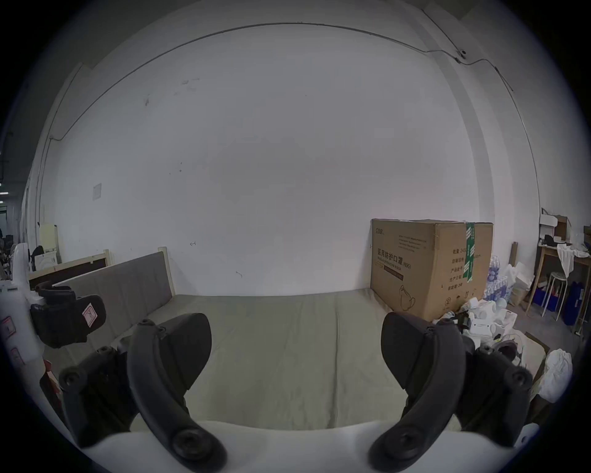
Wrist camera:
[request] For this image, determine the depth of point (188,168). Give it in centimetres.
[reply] approximately 103.9 cm
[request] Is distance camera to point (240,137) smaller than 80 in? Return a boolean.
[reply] true
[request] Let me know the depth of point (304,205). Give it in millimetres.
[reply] approximately 1094 mm
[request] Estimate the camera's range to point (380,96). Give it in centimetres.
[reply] approximately 100.0 cm
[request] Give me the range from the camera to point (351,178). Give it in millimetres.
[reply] approximately 1080 mm
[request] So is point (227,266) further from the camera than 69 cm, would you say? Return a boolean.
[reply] true
